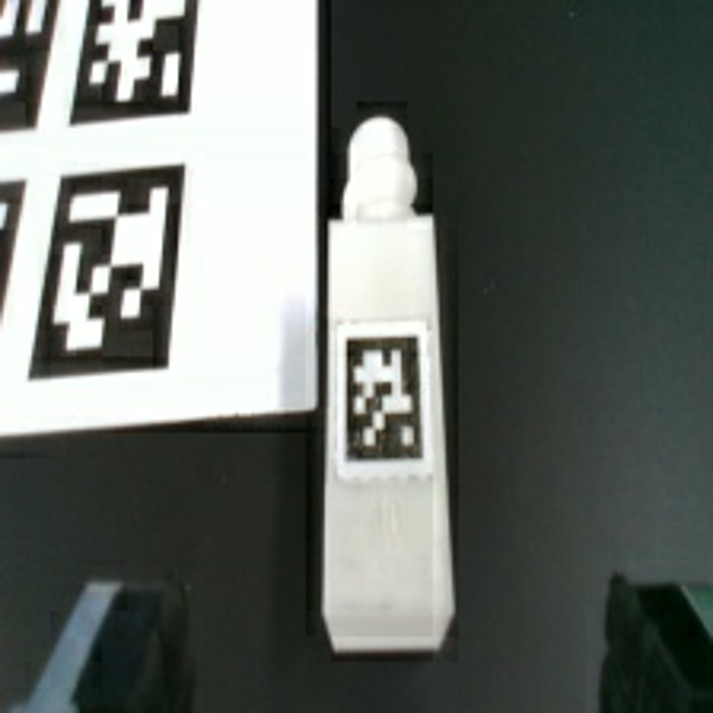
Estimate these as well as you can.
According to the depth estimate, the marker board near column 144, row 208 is 18.3cm from the camera.
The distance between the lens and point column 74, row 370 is 16.7cm.
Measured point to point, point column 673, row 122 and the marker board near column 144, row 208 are 19.5cm apart.
